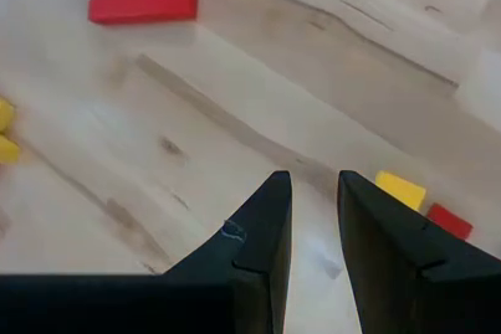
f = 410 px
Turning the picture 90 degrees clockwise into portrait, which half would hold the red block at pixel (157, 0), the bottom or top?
top

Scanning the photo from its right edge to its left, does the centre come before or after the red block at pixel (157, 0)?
before

